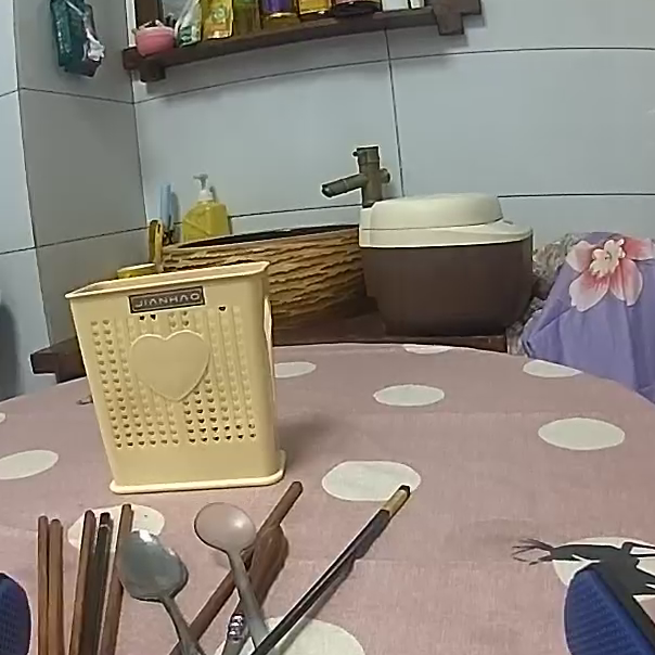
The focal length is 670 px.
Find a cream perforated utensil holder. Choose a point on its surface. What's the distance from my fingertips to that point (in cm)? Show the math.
Where the fingertips would meet: pixel (303, 568), depth: about 12.9 cm
Cream perforated utensil holder: pixel (177, 347), depth: about 45.3 cm
Forward = object depth - fingertip depth = 45.3 - 12.9 = 32.4 cm
Right of the fingertips: about -8.4 cm
Down from the fingertips: about -6.2 cm
Straight-line distance = sqrt(forward^2 + right^2 + down^2) = sqrt(32.4^2 + (-8.4)^2 + (-6.2)^2) = 34.0 cm
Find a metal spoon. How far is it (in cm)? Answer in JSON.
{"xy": [226, 528], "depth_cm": 36.9}
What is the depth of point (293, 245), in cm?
97.0
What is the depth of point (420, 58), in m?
1.204
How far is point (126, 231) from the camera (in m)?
1.400
